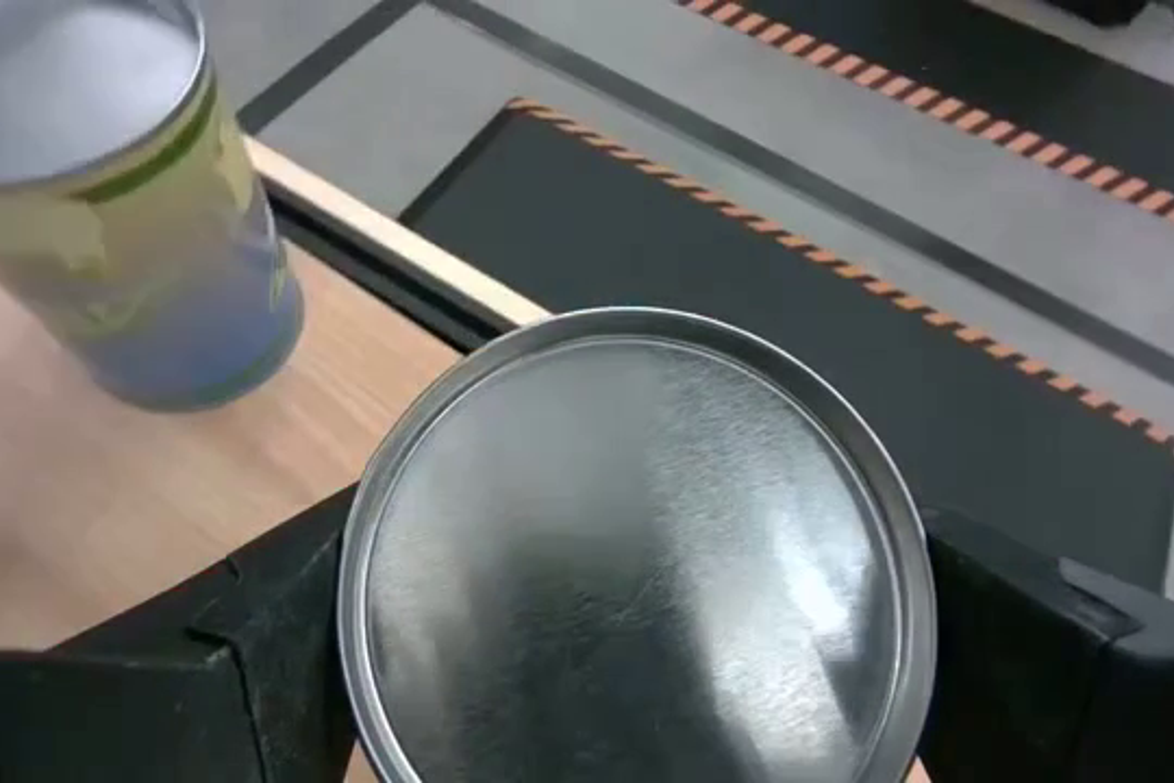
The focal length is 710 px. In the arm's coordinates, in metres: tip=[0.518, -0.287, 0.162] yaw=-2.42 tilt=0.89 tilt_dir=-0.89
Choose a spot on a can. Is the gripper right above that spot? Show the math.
Can: at (638, 553)
Where the gripper would land: (643, 505)
Gap right in the picture ≈ -0.004 m
Gap up in the picture ≈ -0.014 m
Picture right, in the arm's axes = (cos(yaw), sin(yaw)) = (cos(-2.42), sin(-2.42)) = (-0.751, -0.661)
Picture up, in the arm's axes = (-sin(yaw), cos(yaw)) = (0.661, -0.751)
Move = gap right × picture right + gap up × picture up = -0.004 × (-0.751, -0.661) + (-0.014) × (0.661, -0.751) = (-0.006, 0.013) m
Goal = tip + move = (0.518, -0.287) + (-0.006, 0.013) = (0.512, -0.274) m
Distance to move = √((-0.006)² + 0.013²) = 0.014 m
Lined up (within 0.02 m)? 0.014 < 0.02, so yes
